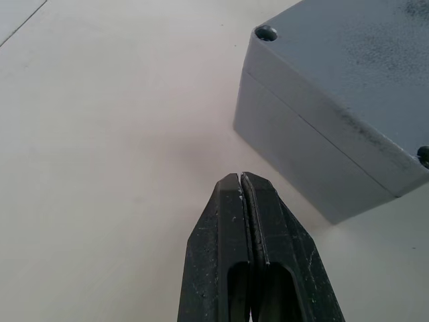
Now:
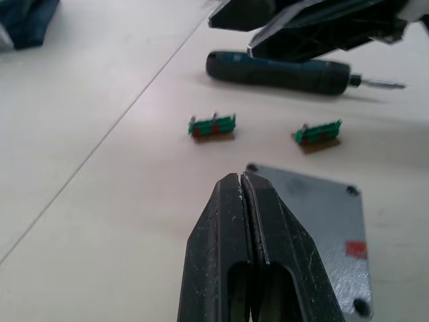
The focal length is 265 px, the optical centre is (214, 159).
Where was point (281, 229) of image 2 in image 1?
on the gripper
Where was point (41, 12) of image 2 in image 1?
out of view
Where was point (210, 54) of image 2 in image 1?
out of view
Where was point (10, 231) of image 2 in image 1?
out of view
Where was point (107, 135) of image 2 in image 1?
out of view
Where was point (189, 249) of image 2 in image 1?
on the gripper
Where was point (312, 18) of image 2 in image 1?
out of view
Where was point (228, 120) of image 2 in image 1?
out of view
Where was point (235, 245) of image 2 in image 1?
on the gripper
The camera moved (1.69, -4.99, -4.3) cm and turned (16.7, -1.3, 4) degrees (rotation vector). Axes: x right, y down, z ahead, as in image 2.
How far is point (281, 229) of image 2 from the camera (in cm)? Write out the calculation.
In image 1: it moves with the camera, so can't triangulate
Depth by eye ≈ 6.4 cm
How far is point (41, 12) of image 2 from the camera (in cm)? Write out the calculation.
In image 1: out of view, so can't triangulate
Depth by eye ≈ 44.2 cm
